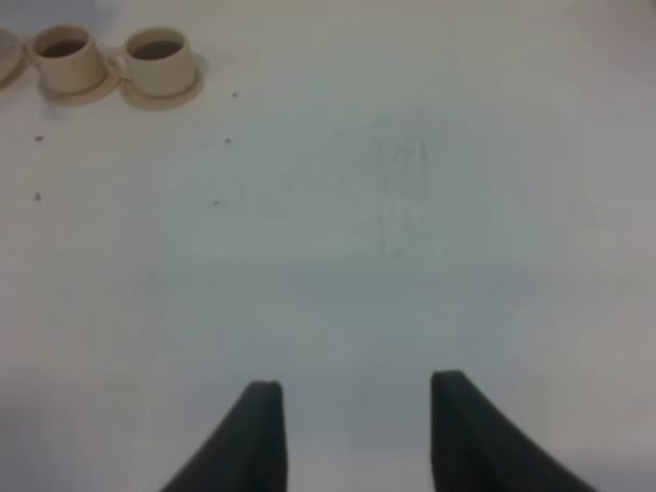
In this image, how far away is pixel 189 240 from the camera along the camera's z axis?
421mm

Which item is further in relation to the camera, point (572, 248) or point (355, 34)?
point (355, 34)

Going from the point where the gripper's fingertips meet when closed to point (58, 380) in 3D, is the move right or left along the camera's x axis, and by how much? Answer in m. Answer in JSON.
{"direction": "left", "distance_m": 0.157}

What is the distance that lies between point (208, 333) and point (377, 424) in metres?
0.115

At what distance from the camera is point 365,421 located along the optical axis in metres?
0.333

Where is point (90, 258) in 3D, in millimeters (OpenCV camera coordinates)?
(-156, 6, 413)

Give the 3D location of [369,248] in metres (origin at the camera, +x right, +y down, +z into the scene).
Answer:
(0.029, -0.001, 0.411)

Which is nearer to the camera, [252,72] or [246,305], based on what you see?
[246,305]

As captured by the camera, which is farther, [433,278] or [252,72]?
[252,72]

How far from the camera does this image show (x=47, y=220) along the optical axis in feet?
1.428

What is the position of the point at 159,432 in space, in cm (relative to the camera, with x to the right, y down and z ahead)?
(-8.9, 9.8, 33.4)

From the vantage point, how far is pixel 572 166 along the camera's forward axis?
0.451 metres

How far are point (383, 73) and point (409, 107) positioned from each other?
5.0 cm

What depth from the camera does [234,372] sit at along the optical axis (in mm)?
355

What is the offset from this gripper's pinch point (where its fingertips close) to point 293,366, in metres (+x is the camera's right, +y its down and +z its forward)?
(-0.023, 0.037, 0.237)

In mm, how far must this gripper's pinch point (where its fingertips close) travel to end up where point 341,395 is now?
229

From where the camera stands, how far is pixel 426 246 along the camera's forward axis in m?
0.409

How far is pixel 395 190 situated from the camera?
17.47 inches

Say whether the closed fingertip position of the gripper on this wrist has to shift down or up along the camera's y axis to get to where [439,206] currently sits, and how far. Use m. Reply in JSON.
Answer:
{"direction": "up", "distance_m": 0.061}

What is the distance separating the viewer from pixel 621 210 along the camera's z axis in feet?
1.382

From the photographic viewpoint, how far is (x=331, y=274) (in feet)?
1.306

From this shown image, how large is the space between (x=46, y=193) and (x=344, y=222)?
0.219m

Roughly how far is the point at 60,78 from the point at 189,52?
0.105 metres

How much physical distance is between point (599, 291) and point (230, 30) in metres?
0.399

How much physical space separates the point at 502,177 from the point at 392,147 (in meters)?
0.085
